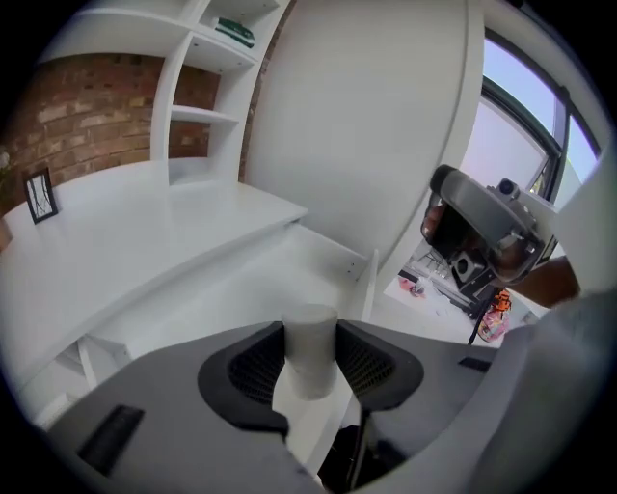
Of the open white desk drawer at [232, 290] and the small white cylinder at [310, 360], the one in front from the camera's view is the small white cylinder.
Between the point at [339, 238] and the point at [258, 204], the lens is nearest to the point at [258, 204].
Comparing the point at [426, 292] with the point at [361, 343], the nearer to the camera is the point at [361, 343].
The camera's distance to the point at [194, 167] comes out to 552 mm.
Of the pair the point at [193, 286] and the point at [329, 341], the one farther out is the point at [193, 286].
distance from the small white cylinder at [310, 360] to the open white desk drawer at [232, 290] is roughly 238 mm
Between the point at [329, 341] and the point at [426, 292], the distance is 948 mm.
